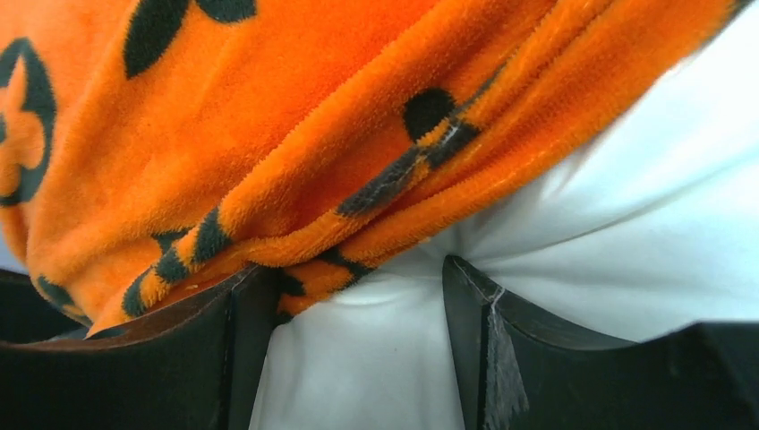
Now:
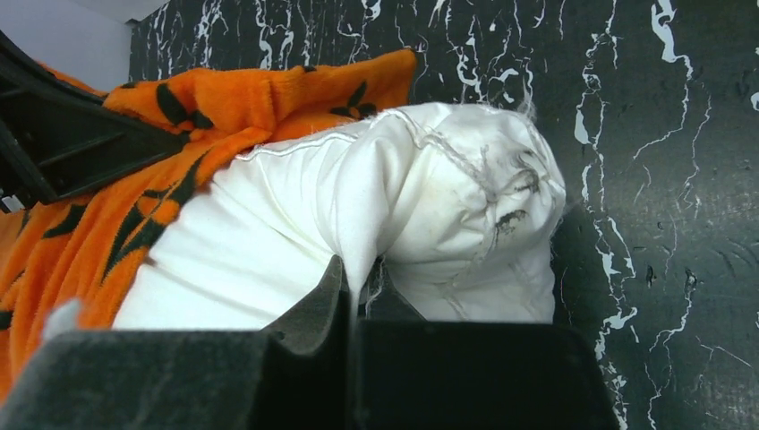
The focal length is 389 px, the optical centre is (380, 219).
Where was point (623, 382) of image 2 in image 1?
out of view
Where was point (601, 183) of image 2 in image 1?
out of view
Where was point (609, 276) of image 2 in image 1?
out of view
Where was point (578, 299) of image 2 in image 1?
out of view
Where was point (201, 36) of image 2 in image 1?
out of view
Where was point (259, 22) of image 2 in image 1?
out of view
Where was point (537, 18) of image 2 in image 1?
out of view
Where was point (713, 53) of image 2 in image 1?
out of view
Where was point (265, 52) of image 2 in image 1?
out of view
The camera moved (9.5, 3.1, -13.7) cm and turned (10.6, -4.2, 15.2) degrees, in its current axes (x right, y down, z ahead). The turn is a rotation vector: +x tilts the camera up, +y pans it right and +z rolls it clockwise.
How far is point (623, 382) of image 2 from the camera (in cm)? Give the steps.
Same point in image 1: out of view, so can't triangulate
Depth by eye ≈ 25.9 cm
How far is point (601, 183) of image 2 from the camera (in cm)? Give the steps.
Same point in image 1: out of view, so can't triangulate
Depth by eye ≈ 27.7 cm
